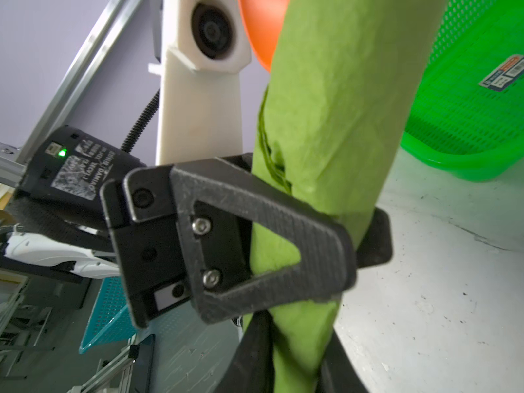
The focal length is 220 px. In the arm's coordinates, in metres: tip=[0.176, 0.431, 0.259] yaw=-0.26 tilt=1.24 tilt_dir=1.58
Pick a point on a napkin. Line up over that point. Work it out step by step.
Napkin: at (333, 119)
Spot straight below the gripper: (285, 316)
Gap right in the image ≈ 0.056 m
Gap up in the image ≈ 0.024 m
Image right, in the arm's axes = (cos(yaw), sin(yaw)) = (cos(-0.26), sin(-0.26)) = (0.966, -0.257)
Image up, in the arm's axes = (-sin(yaw), cos(yaw)) = (0.257, 0.966)
Move = gap right × image right + gap up × image up = 0.056 × (0.966, -0.257) + 0.024 × (0.257, 0.966) = (0.060, 0.009) m
Target = tip + move = (0.176, 0.431) + (0.060, 0.009) = (0.236, 0.440) m
Length of the move = √(0.060² + 0.009²) = 0.061 m
Lined up before moving (within 0.02 m)? 0.061 ≥ 0.02, so no
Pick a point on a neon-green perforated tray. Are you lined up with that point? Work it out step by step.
Neon-green perforated tray: at (504, 119)
Spot straight below the gripper: (285, 316)
Gap right in the image ≈ 0.189 m
Gap up in the image ≈ 0.226 m
Image right, in the arm's axes = (cos(yaw), sin(yaw)) = (cos(-0.26), sin(-0.26)) = (0.966, -0.257)
Image up, in the arm's axes = (-sin(yaw), cos(yaw)) = (0.257, 0.966)
Move = gap right × image right + gap up × image up = 0.189 × (0.966, -0.257) + 0.226 × (0.257, 0.966) = (0.241, 0.170) m
Target = tip + move = (0.176, 0.431) + (0.241, 0.170) = (0.417, 0.601) m
Length of the move = √(0.241² + 0.170²) = 0.295 m
Lined up (within 0.02 m)? 0.295 ≥ 0.02, so no
